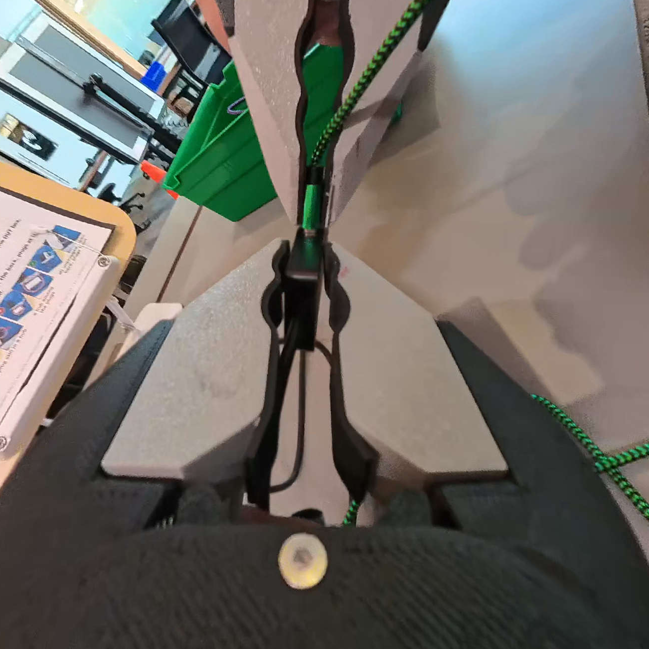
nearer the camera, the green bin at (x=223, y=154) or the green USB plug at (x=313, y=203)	The green USB plug.
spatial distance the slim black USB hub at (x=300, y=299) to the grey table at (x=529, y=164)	0.202 m.
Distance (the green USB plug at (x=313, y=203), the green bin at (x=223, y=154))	0.323 m.
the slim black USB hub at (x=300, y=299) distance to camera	0.118 m.
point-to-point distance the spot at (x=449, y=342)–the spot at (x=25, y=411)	0.423 m.
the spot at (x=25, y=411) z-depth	0.372 m.
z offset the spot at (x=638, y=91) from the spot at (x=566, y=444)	0.138 m.
